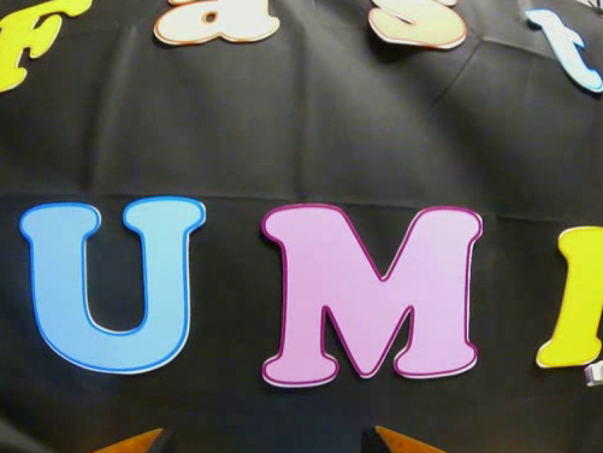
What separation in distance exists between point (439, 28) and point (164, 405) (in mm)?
936

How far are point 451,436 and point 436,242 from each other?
0.412 meters

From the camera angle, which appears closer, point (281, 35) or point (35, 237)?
point (35, 237)

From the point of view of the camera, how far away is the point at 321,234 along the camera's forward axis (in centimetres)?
58.0

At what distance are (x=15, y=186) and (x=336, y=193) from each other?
1.795ft

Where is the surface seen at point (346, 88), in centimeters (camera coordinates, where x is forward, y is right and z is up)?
(60.9, 7.7, 26.4)

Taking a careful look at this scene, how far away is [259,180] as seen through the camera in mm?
586

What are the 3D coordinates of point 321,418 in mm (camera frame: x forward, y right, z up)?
(579, 40, -368)

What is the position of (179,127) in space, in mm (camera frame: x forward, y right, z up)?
(574, -190, 183)

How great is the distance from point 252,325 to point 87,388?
1.089 feet

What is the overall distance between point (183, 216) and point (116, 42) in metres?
0.410

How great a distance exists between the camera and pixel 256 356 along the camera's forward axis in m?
0.575

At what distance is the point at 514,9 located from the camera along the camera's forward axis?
0.649m

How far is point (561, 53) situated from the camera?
60.1 centimetres

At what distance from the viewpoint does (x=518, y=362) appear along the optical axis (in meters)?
0.569

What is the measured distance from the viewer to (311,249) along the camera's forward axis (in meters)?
0.577

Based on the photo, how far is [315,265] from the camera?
57.6cm

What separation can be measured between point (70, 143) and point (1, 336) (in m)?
0.415

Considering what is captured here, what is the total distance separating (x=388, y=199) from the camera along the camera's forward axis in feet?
1.944

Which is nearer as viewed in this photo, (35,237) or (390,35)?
(35,237)
